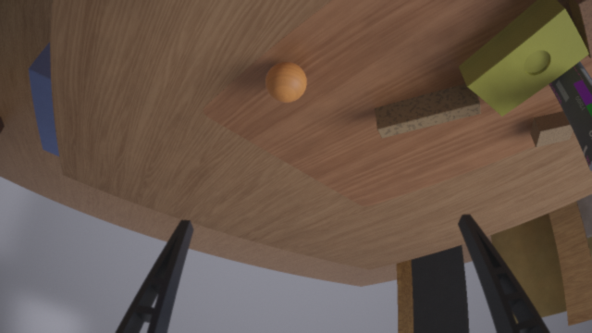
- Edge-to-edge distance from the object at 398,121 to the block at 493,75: 0.2 inches
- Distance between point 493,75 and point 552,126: 6.7 inches
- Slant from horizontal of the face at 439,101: 90 deg
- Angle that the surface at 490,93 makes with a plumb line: 90 deg
